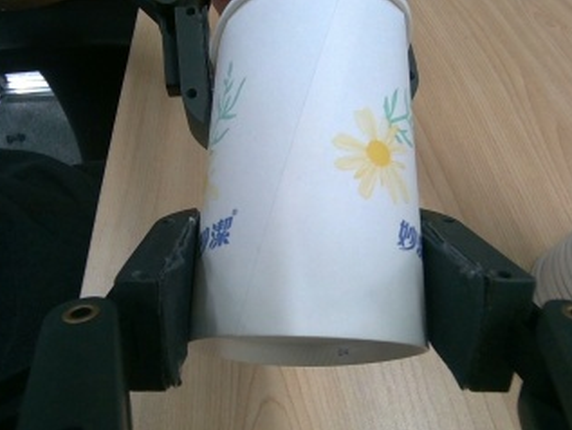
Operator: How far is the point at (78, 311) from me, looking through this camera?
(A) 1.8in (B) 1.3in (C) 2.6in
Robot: C
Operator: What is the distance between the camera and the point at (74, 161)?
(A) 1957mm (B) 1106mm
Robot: B
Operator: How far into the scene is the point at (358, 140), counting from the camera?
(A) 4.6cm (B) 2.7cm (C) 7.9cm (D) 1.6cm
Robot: C
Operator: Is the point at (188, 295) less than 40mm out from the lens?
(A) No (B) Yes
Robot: A
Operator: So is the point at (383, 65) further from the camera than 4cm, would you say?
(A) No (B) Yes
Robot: B
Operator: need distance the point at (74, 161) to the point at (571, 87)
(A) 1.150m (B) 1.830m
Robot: A
